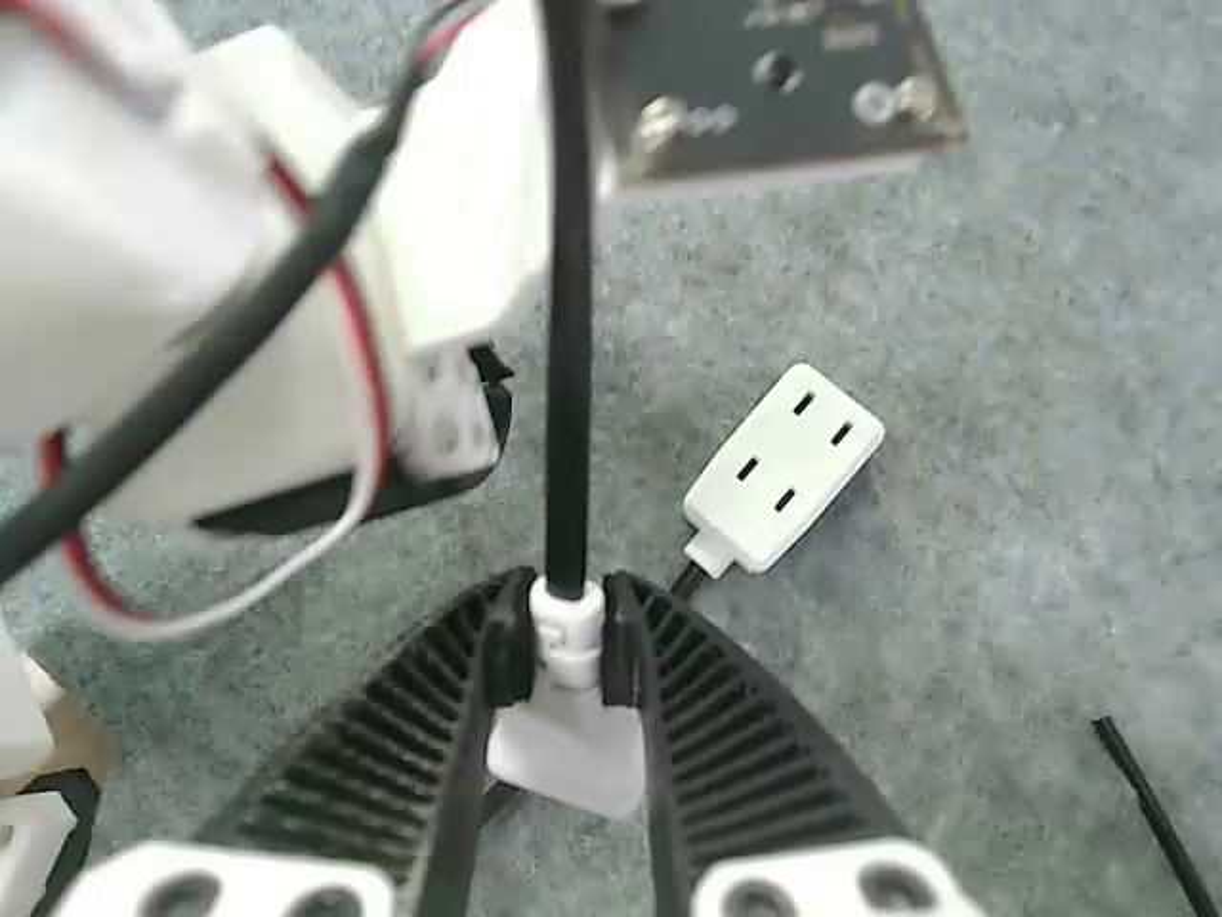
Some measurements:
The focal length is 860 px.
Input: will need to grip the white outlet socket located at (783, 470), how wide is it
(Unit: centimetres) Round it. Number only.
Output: 3
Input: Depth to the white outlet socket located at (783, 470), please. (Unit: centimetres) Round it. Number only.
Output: 22
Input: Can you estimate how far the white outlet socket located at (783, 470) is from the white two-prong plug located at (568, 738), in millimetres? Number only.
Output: 107
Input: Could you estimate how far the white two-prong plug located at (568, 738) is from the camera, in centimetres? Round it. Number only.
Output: 14
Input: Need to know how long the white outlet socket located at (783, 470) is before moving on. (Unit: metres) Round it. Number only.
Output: 0.06
